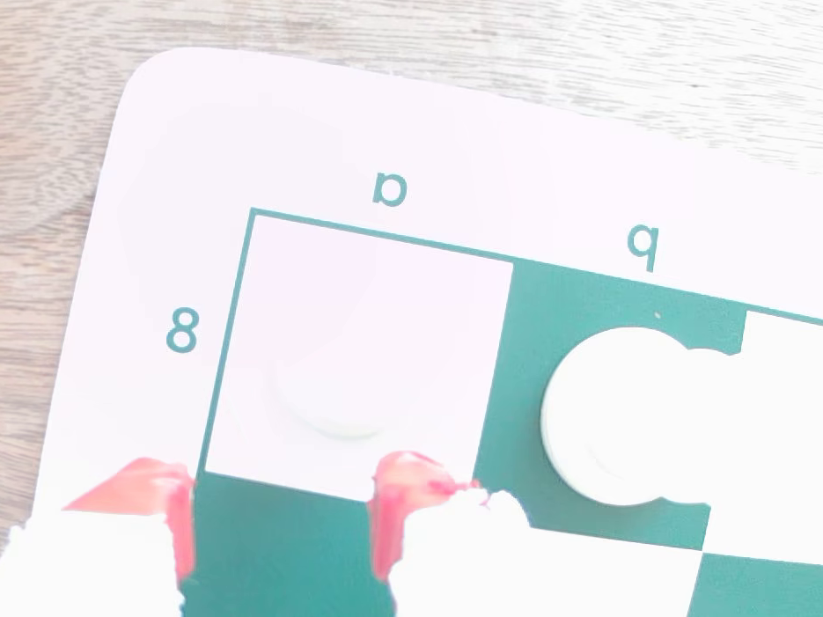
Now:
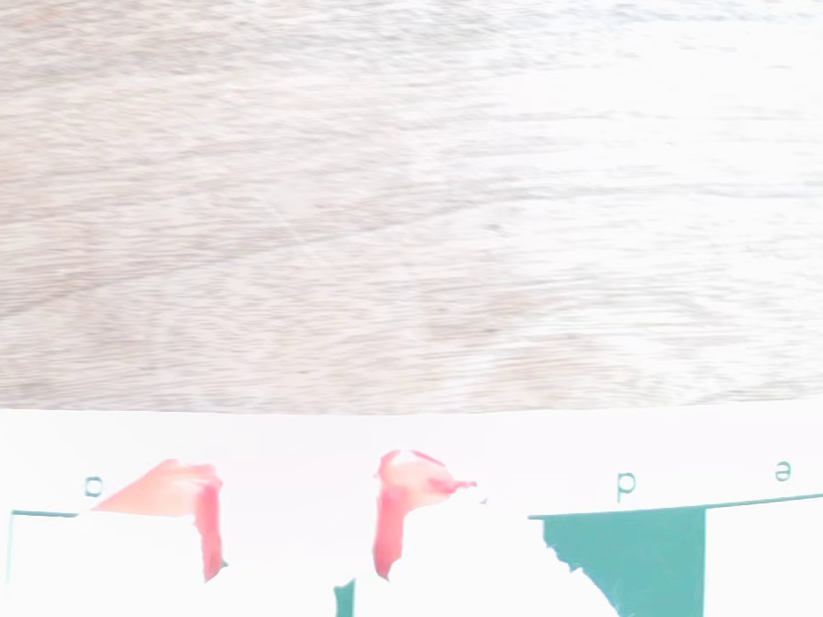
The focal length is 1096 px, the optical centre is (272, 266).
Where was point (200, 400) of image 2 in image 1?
[552, 90]
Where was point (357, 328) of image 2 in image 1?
[757, 45]
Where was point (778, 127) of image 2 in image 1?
out of view
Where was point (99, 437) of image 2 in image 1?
[401, 117]
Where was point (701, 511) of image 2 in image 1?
out of view
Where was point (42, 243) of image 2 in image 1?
out of view
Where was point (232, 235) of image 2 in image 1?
out of view
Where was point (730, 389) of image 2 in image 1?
out of view
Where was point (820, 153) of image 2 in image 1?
out of view
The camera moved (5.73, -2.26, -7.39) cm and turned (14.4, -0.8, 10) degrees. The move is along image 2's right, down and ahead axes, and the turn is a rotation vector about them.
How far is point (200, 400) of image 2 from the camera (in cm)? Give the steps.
Same point in image 1: (552, 90)
Lens distortion: too large to triangulate
Estimated depth ≈ 23.2 cm
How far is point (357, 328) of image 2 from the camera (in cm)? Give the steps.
Same point in image 1: (757, 45)
Lens distortion: too large to triangulate
Estimated depth ≈ 23.3 cm
